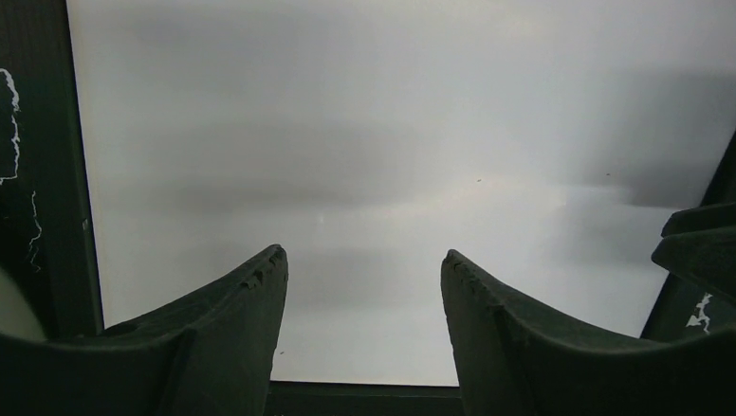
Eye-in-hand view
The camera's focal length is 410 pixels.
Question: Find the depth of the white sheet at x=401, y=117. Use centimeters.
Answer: ~18.6 cm

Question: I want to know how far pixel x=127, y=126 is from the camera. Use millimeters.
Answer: ~177 mm

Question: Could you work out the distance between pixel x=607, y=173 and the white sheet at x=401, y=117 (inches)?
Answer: ~4.3 in

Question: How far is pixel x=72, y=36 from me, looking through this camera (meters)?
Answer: ~0.162 m

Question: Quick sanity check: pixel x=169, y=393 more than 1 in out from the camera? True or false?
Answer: true

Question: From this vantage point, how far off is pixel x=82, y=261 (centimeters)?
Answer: ~19.5 cm

